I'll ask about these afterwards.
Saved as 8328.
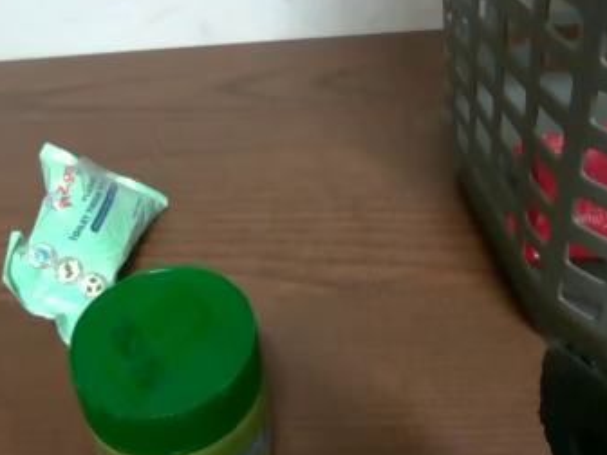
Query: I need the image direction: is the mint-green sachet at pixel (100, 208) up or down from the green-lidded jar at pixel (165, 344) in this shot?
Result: up
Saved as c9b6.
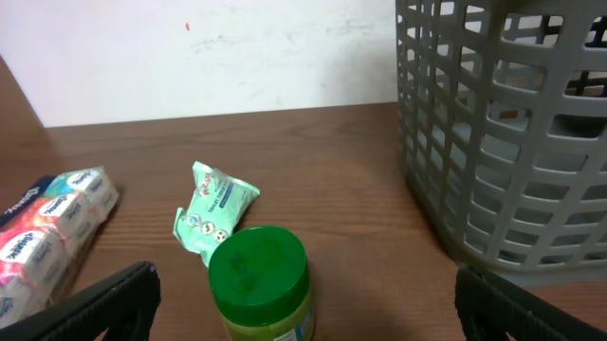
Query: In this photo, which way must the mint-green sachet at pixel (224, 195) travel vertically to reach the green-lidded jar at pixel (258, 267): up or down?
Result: down
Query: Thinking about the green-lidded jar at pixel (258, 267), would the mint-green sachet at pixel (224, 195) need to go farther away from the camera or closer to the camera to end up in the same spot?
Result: closer
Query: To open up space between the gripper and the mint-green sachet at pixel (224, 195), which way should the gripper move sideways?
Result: right
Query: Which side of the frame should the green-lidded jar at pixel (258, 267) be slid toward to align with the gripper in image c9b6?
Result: right
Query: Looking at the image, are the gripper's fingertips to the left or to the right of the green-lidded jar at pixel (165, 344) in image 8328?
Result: right
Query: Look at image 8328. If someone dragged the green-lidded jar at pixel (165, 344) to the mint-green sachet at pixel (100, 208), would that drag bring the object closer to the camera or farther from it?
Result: farther
